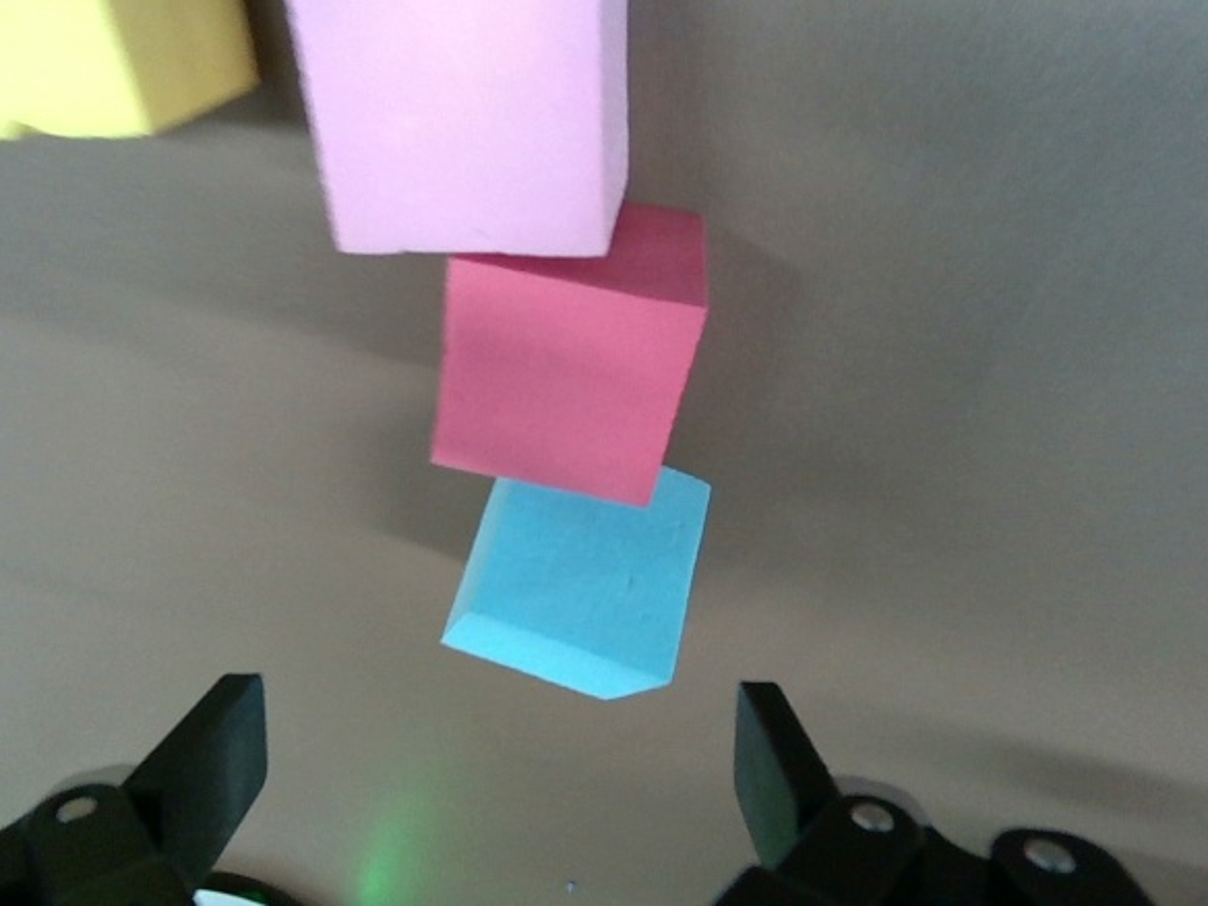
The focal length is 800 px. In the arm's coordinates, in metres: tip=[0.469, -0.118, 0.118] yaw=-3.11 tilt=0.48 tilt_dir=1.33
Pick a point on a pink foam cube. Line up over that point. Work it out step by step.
Pink foam cube: pixel (462, 100)
Where the gripper would land: (551, 499)
Offset right in the image ≈ -0.014 m
Offset up in the image ≈ 0.109 m
Image right, in the arm's axes = (cos(yaw), sin(yaw)) = (cos(-3.11), sin(-3.11)) = (-1.000, -0.032)
Image up, in the arm's axes = (-sin(yaw), cos(yaw)) = (0.032, -1.000)
Move = offset right * image right + offset up * image up = -0.014 * (-1.000, -0.032) + 0.109 * (0.032, -1.000) = (0.017, -0.109) m
Target = tip + move = (0.469, -0.118) + (0.017, -0.109) = (0.486, -0.227) m
Length of the move = sqrt(0.017^2 + (-0.109)^2) = 0.110 m
Lined up already (within 0.02 m)? 0.110 >= 0.02, so no
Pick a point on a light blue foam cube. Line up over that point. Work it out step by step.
Light blue foam cube: pixel (580, 584)
Where the gripper would land: (551, 499)
Offset right in the image ≈ 0.009 m
Offset up in the image ≈ -0.017 m
Image right, in the arm's axes = (cos(yaw), sin(yaw)) = (cos(-3.11), sin(-3.11)) = (-1.000, -0.032)
Image up, in the arm's axes = (-sin(yaw), cos(yaw)) = (0.032, -1.000)
Move = offset right * image right + offset up * image up = 0.009 * (-1.000, -0.032) + (-0.017) * (0.032, -1.000) = (-0.010, 0.017) m
Target = tip + move = (0.469, -0.118) + (-0.010, 0.017) = (0.459, -0.101) m
Length of the move = sqrt((-0.010)^2 + 0.017^2) = 0.01972 m
Lined up already (within 0.02 m)? 0.01972 < 0.02, so yes
